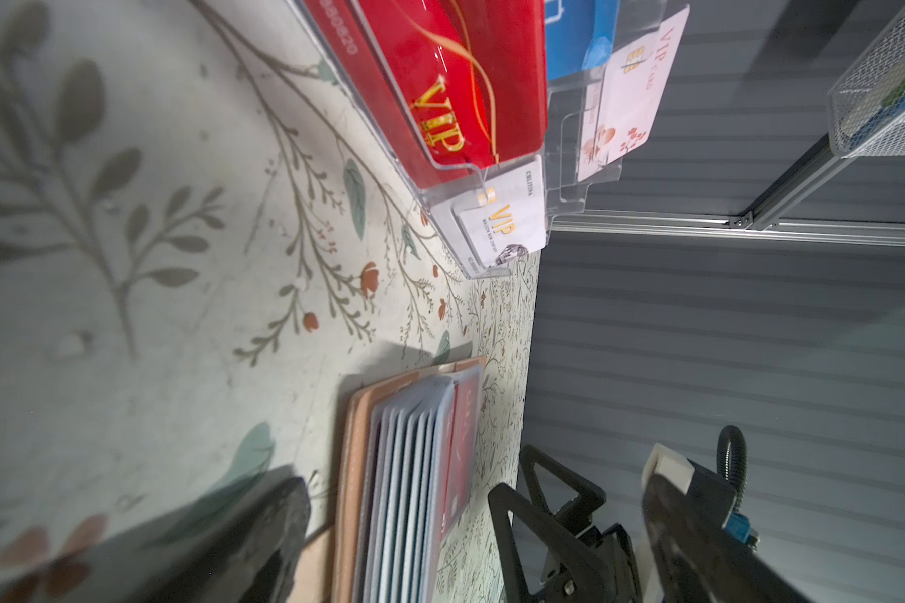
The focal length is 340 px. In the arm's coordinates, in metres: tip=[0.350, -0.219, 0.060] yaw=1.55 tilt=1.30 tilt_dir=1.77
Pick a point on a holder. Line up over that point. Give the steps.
Holder: at (351, 470)
Where the gripper would land: (346, 470)
Gap right in the picture ≈ 0.002 m
Gap up in the picture ≈ -0.001 m
Picture right, in the arm's axes = (cos(yaw), sin(yaw)) = (cos(1.55), sin(1.55)) = (0.021, 1.000)
Picture up, in the arm's axes = (-sin(yaw), cos(yaw)) = (-1.000, 0.021)
Move = gap right · picture right + gap up · picture up = 0.002 · (0.021, 1.000) + (-0.001) · (-1.000, 0.021) = (0.001, 0.002) m
Goal = tip + move = (0.350, -0.219) + (0.001, 0.002) = (0.351, -0.217) m
Length of the move = √(0.001² + 0.002²) = 0.002 m
Lined up before the move (within 0.02 m)? 0.002 < 0.02, so yes
